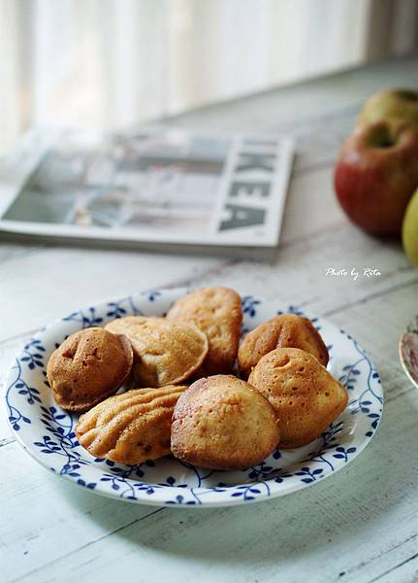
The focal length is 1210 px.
what depth is the small ceramic dish near 171,472 at
(in cm) 66.1
So how far away from us is point 111,340 in this picture, in cm? 70.0
Distance of point 77,496 from the lens, in cm? 66.4
Is it more than 100 cm from the camera to point 373,463? Yes or no? No
what is distance of point 415,291 to the camera
(in cm) 87.7
How far does the small ceramic dish near 171,472 sit from point 111,340, in cm? 8.8
